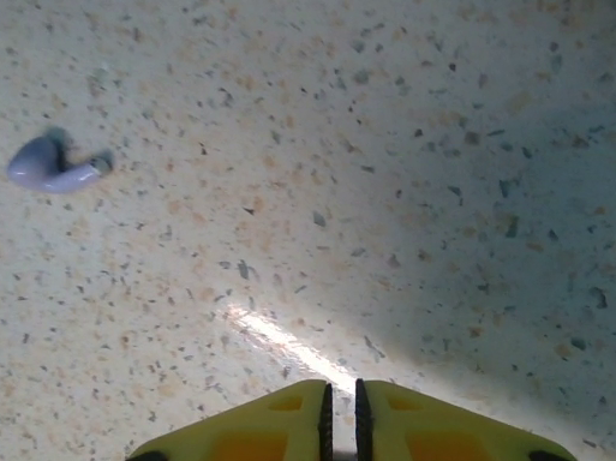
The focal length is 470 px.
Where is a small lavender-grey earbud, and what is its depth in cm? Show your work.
Pixel: (35, 168)
Edges: (15, 153), (90, 183)
Apparent span = sqrt((90 - 15)**2 + (183 - 153)**2) = 81 px
Real span ~ 2.5 cm
Depth = focal length * real span / apparent span = 470 * 2.5 / 81 = 14.5 cm
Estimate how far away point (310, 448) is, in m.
0.064
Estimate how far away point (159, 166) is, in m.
0.134
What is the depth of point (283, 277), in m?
0.122
